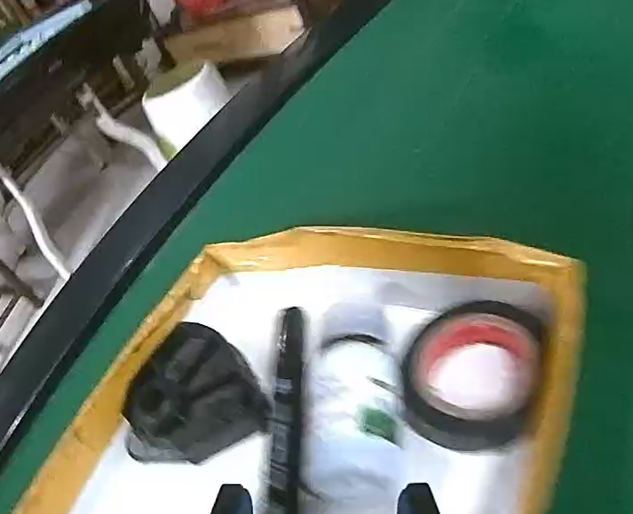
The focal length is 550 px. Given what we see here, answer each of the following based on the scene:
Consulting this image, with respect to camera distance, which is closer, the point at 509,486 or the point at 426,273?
the point at 509,486

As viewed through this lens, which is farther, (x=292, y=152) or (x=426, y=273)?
(x=292, y=152)

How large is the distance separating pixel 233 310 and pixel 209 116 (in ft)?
4.983

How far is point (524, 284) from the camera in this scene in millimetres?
211

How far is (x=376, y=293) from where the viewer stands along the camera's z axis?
24.0cm

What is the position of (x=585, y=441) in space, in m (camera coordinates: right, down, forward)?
(0.102, 0.066, 0.180)

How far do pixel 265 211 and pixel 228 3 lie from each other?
88.42 inches

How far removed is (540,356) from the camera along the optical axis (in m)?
0.193

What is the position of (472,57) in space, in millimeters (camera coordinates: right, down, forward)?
(122, -163, 407)

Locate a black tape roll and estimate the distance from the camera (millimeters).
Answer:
(470, 372), 206 millimeters

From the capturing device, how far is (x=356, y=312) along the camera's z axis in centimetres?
22.6

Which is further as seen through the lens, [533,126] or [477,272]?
[533,126]

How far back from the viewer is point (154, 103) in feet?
5.376

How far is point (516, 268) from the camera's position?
206 mm

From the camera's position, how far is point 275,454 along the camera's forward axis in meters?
0.198

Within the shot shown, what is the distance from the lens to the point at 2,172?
1.540m

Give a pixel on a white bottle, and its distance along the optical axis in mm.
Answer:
(360,418), 186 mm

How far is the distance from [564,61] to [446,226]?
0.198 m

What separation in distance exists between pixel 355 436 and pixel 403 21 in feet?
1.432

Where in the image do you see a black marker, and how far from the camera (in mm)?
[285, 456], 195 mm
